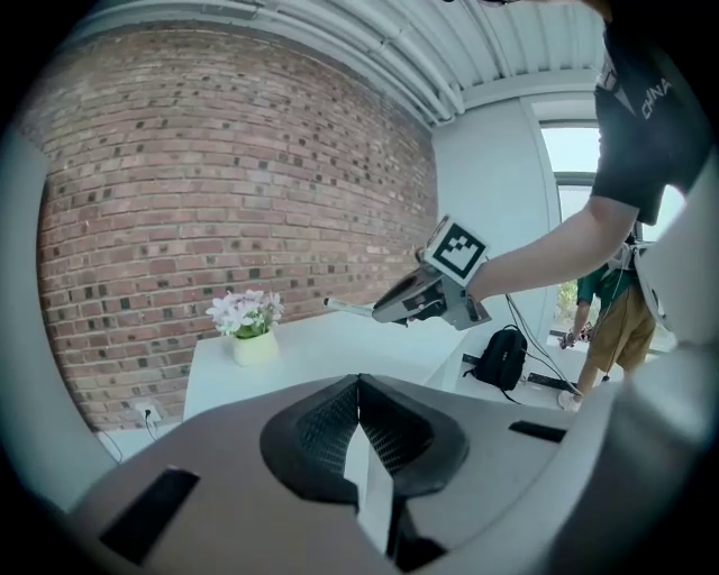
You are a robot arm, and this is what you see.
Q: distance between the point at (282, 198) and the point at (422, 221)? Measure in cm.
Answer: 124.6 cm
Identify the one closer to the camera: the point at (353, 208) or the point at (383, 211).
Answer: The point at (353, 208)
I'd like the distance from the camera to the point at (339, 233). Measure in cm.
Answer: 90.4 cm
In terms of distance from the camera, does the point at (330, 343) exceed the point at (282, 198)? Reply YES or NO.
Answer: NO
Please tell me the depth of the point at (422, 221) as seen from the camera. Measure in cm.
Answer: 147.5 cm
